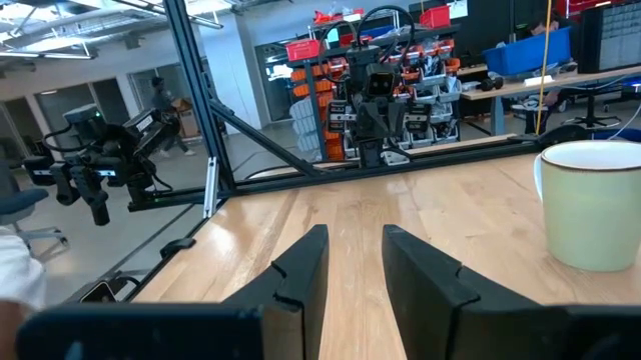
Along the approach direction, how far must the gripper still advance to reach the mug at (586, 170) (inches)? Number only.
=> 7.4
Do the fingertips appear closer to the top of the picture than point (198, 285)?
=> yes
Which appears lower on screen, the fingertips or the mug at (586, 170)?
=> the fingertips
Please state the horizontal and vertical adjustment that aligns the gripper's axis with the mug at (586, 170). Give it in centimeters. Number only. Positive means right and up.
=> (+23.5, -3.9)
